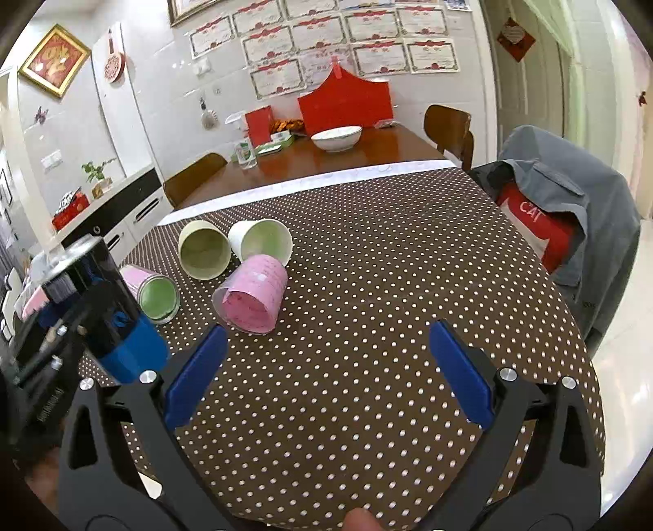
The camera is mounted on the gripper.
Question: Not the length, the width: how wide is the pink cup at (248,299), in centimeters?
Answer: about 6.3 centimeters

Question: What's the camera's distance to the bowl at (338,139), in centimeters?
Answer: about 72.3 centimeters

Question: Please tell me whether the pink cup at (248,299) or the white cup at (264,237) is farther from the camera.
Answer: the white cup

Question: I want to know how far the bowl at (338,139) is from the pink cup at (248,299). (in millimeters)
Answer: about 642 millimeters

